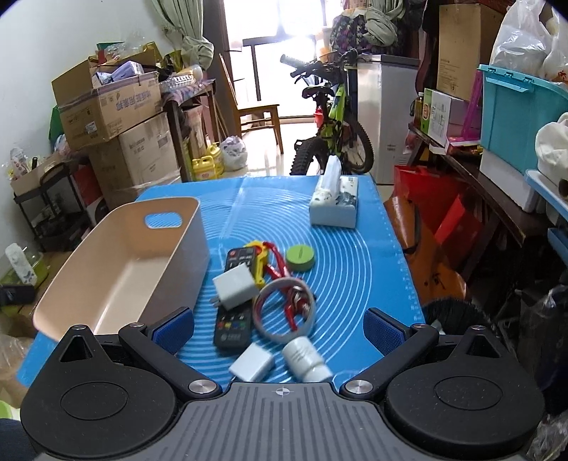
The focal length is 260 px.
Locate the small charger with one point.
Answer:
(251,366)

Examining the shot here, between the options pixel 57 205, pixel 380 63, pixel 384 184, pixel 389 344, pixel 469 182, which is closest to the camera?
pixel 389 344

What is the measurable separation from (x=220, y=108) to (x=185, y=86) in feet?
2.37

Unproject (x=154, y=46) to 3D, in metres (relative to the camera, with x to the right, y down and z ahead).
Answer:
(-0.945, -1.502, 1.346)

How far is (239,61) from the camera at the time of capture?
7.620 ft

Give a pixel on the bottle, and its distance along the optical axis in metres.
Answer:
(306, 358), 0.277 metres

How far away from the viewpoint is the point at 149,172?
1130 millimetres

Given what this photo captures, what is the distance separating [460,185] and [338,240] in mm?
825

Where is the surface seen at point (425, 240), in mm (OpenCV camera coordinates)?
(433, -27, 723)

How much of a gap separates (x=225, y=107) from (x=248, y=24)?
1.42m

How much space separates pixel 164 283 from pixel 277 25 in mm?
3293

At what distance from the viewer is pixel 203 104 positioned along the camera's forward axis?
1733 mm

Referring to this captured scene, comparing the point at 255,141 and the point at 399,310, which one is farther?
the point at 255,141

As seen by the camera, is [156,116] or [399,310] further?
[156,116]

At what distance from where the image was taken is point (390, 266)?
42.4cm

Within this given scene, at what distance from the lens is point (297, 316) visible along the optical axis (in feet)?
1.20

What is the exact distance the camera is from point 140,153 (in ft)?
3.40

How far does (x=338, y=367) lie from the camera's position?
0.980ft

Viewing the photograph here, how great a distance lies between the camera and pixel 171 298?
1.010 feet
